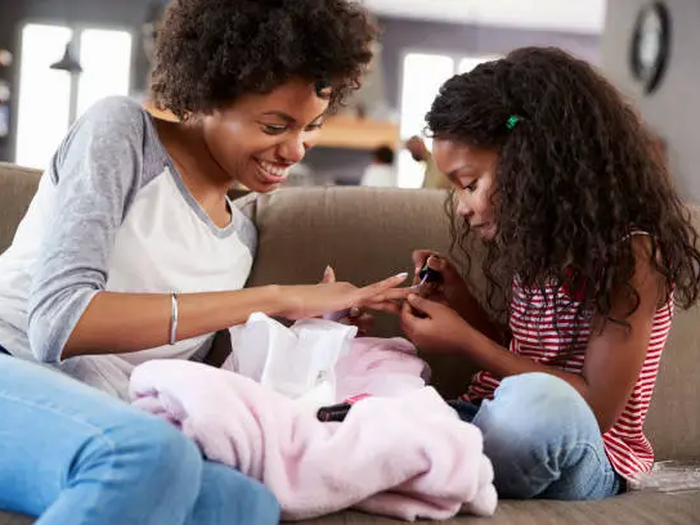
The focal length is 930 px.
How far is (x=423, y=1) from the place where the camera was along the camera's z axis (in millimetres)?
10314

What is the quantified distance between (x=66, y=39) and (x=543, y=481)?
10.1 m

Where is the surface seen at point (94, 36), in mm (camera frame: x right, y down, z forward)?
(-2844, -2514, 10344)

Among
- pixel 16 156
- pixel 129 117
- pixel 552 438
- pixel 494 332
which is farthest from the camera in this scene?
pixel 16 156

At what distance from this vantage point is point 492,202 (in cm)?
145

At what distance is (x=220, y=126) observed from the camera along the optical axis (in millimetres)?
1493

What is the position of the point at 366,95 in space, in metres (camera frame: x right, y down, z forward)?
(0.18, -1.90, 10.64)

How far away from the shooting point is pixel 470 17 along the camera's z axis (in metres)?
11.1

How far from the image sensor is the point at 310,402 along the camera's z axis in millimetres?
1302

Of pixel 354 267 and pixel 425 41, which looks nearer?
pixel 354 267

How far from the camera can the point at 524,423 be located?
1210 millimetres

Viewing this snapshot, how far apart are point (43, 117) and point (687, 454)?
9.34 meters

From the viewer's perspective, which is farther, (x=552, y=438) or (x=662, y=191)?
(x=662, y=191)

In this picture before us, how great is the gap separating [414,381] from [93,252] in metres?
0.54

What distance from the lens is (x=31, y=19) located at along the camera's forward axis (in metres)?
10.1

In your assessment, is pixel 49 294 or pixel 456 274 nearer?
pixel 49 294

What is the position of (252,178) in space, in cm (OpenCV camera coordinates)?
(-16, -14, 152)

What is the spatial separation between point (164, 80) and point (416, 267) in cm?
54

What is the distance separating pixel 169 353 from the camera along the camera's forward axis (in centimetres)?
150

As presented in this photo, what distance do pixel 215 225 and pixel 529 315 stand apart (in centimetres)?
55

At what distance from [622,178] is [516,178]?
17cm

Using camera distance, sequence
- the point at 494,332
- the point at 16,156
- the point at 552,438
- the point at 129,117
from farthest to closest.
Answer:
the point at 16,156, the point at 494,332, the point at 129,117, the point at 552,438

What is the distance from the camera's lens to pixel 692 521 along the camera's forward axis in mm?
1290
